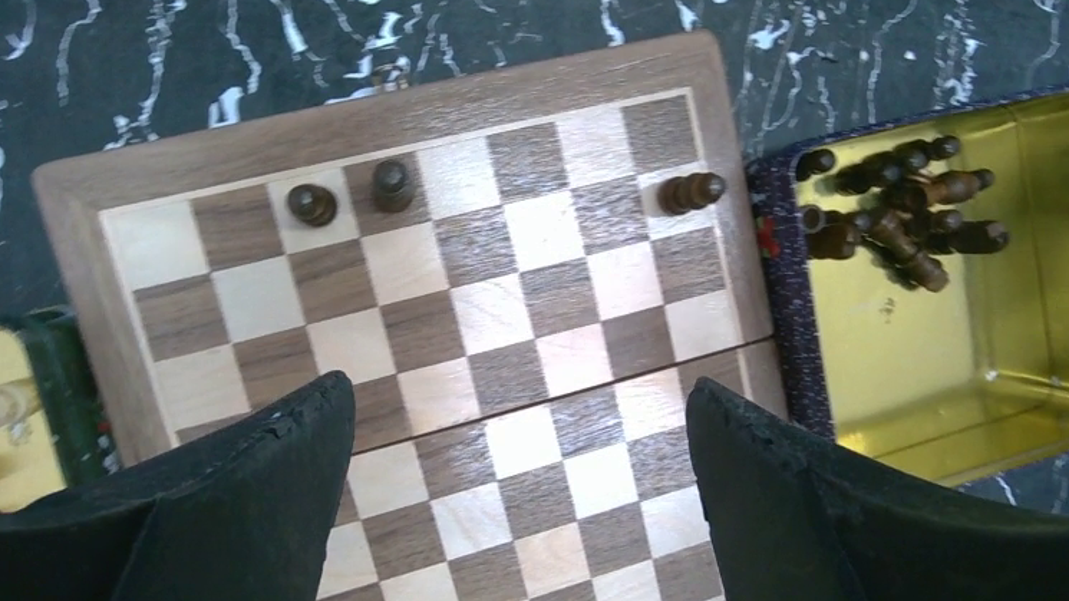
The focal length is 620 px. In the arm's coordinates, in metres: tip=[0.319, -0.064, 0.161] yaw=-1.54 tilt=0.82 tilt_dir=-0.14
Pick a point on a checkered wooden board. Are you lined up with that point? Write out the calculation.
Checkered wooden board: at (491, 300)
Spot straight below the gripper: (472, 336)
Offset right in the image ≈ 0.007 m
Offset up in the image ≈ 0.016 m
Image right, in the arm's axes = (cos(yaw), sin(yaw)) = (cos(-1.54), sin(-1.54)) = (0.031, -1.000)
Image up, in the arm's axes = (-sin(yaw), cos(yaw)) = (1.000, 0.031)
Move = offset right × image right + offset up × image up = 0.007 × (0.031, -1.000) + 0.016 × (1.000, 0.031) = (0.016, -0.007) m
New position = tip + move = (0.319, -0.064) + (0.016, -0.007) = (0.335, -0.071) m
Distance to move = √(0.016² + (-0.007)²) = 0.017 m
Lined up (within 0.02 m)? 0.017 < 0.02, so yes
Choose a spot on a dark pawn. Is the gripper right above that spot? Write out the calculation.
Dark pawn: at (309, 200)
Spot straight below the gripper: (472, 336)
Offset right in the image ≈ -0.060 m
Offset up in the image ≈ 0.053 m
Image right, in the arm's axes = (cos(yaw), sin(yaw)) = (cos(-1.54), sin(-1.54)) = (0.031, -1.000)
Image up, in the arm's axes = (-sin(yaw), cos(yaw)) = (1.000, 0.031)
Move = offset right × image right + offset up × image up = -0.060 × (0.031, -1.000) + 0.053 × (1.000, 0.031) = (0.051, 0.062) m
New position = tip + move = (0.319, -0.064) + (0.051, 0.062) = (0.370, -0.002) m
Distance to move = √(0.051² + 0.062²) = 0.080 m
Lined up (within 0.02 m)? 0.080 ≥ 0.02, so no
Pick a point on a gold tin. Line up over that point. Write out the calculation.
Gold tin: at (989, 372)
Spot straight below the gripper: (472, 336)
Offset right in the image ≈ 0.286 m
Offset up in the image ≈ -0.026 m
Image right, in the arm's axes = (cos(yaw), sin(yaw)) = (cos(-1.54), sin(-1.54)) = (0.031, -1.000)
Image up, in the arm's axes = (-sin(yaw), cos(yaw)) = (1.000, 0.031)
Move = offset right × image right + offset up × image up = 0.286 × (0.031, -1.000) + (-0.026) × (1.000, 0.031) = (-0.017, -0.287) m
New position = tip + move = (0.319, -0.064) + (-0.017, -0.287) = (0.302, -0.351) m
Distance to move = √((-0.017)² + (-0.287)²) = 0.288 m
Lined up before the move (within 0.02 m)? 0.288 ≥ 0.02, so no
